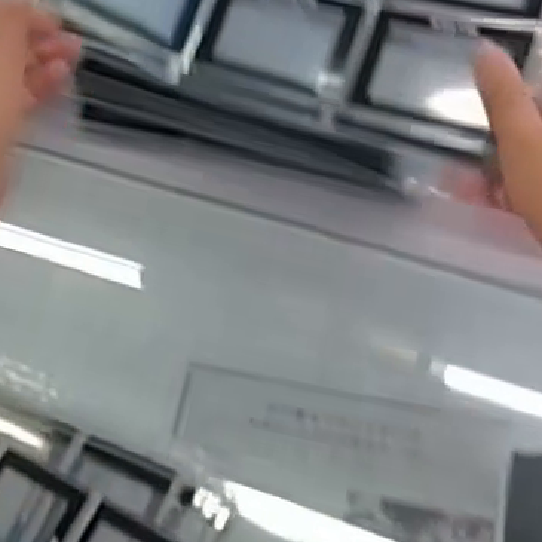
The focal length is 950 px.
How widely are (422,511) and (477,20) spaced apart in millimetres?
307

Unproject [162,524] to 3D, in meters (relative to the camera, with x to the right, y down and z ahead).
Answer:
(-0.064, 0.147, 0.571)

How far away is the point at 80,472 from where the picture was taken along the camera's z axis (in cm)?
58.4

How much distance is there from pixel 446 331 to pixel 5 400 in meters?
0.79

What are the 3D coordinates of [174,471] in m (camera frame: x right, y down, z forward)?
(-0.059, 0.119, 0.586)

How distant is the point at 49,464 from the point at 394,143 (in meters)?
0.28

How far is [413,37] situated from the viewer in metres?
0.51

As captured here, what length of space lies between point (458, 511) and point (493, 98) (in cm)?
27.4

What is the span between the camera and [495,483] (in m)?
0.62

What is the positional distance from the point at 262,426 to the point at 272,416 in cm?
1.0

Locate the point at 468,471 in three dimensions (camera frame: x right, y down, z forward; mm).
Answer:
(124, 125, 626)

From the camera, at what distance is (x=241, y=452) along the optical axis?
0.64 meters

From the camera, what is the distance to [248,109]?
21.08 inches

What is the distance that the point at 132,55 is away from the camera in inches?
20.45

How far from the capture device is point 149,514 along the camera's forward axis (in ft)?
1.88

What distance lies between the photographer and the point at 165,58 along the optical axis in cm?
52.7

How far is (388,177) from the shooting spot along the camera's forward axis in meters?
0.67

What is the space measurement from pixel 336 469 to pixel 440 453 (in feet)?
0.22
